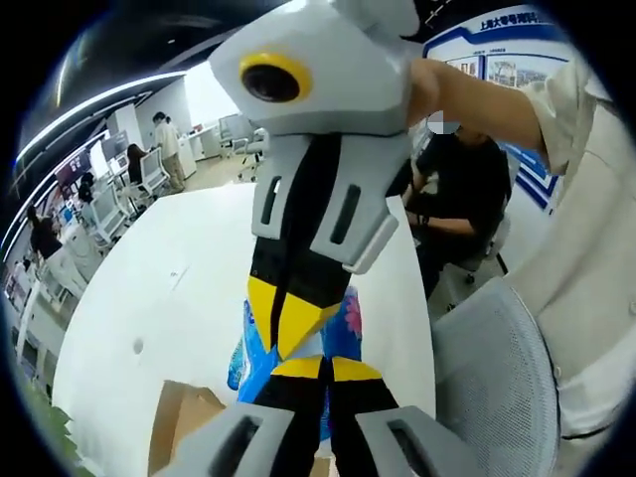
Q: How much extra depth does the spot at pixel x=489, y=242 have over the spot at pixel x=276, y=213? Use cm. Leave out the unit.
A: 69.3
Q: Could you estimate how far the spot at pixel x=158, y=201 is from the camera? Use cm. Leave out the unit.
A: 79.2
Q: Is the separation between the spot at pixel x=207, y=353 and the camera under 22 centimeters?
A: No.
